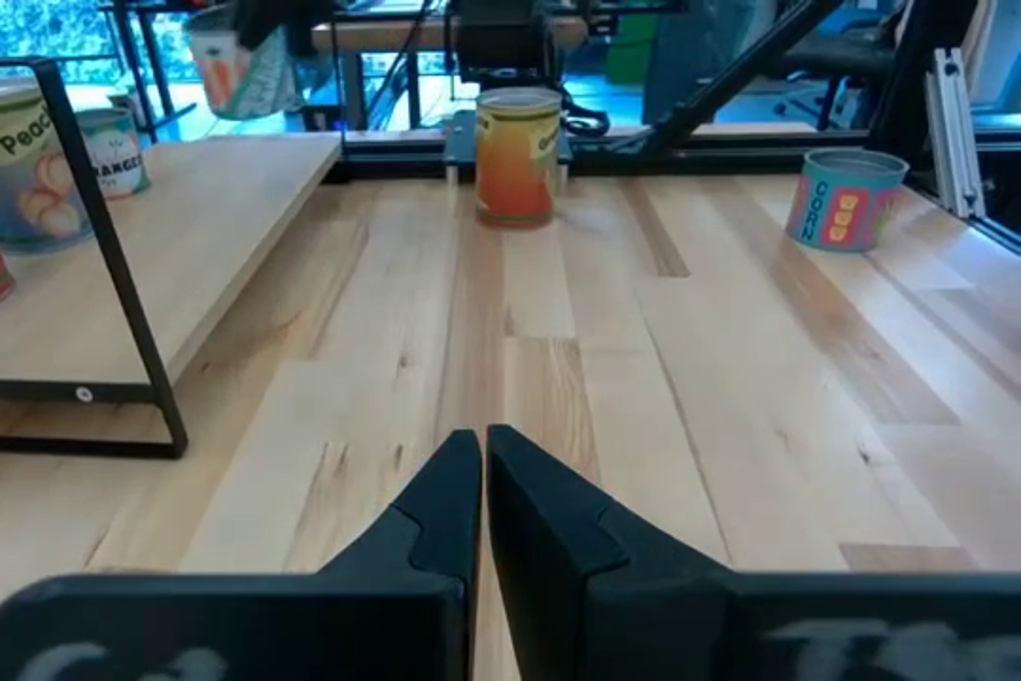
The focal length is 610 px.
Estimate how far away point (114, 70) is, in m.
3.72
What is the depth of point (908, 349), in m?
0.35
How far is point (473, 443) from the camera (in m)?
0.10
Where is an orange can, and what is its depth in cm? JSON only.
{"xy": [515, 110], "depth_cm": 45.6}
